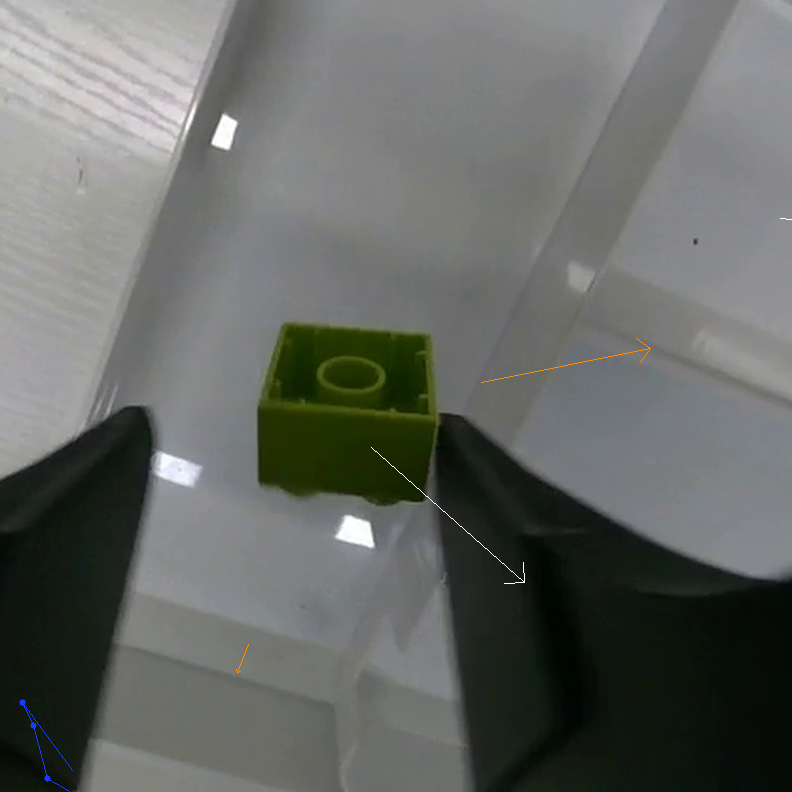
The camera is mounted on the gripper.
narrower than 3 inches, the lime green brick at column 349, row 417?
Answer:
yep
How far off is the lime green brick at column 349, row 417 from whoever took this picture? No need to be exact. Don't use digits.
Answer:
five inches
